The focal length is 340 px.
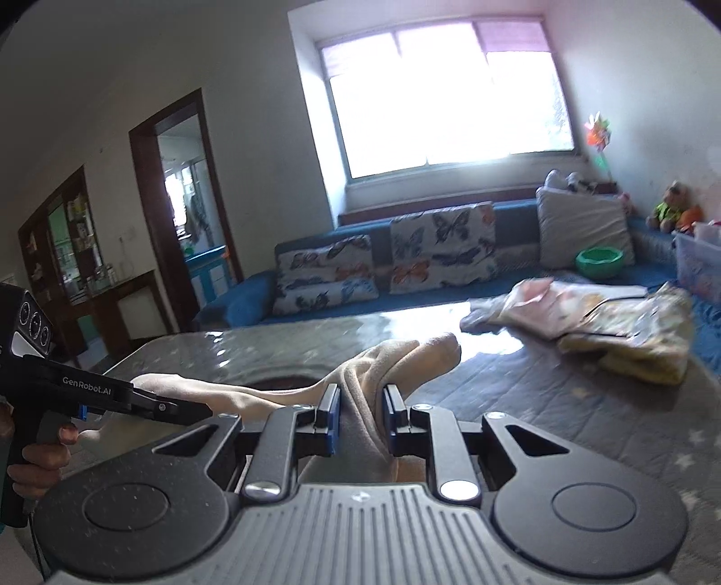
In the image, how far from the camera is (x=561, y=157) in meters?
2.197

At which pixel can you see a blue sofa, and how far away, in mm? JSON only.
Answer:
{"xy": [253, 292], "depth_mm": 1843}

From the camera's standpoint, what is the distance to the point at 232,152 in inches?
81.97

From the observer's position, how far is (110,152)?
2216 millimetres

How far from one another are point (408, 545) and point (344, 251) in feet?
6.422

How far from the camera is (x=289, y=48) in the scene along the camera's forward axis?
1.747 meters

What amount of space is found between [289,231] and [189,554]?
2312 millimetres

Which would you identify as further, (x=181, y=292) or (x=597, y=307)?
(x=181, y=292)

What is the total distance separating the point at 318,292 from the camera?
187.7 cm

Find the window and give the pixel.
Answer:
(450, 95)

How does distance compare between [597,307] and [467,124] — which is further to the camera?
[467,124]

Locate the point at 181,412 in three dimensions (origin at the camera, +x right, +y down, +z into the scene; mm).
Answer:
(-121, 68, 196)

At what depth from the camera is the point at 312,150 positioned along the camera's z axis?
6.580 ft

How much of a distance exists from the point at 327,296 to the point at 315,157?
3.127 feet

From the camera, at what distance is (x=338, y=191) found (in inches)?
94.38

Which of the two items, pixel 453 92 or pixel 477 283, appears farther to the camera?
pixel 453 92

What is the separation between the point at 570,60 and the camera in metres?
1.707

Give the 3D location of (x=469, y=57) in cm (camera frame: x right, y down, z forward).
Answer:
(92.8, -215.7, 212.8)

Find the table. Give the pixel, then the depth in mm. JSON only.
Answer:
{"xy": [563, 405], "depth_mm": 310}

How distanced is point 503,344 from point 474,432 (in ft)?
1.389

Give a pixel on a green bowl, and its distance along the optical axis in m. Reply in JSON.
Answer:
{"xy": [599, 260], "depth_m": 1.409}
